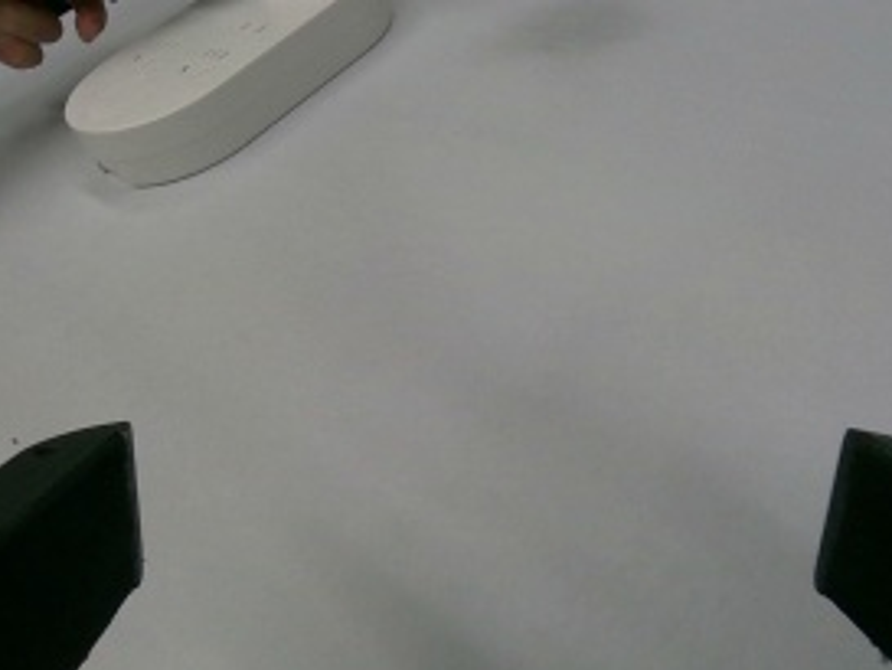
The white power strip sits 29.7 cm from the camera.
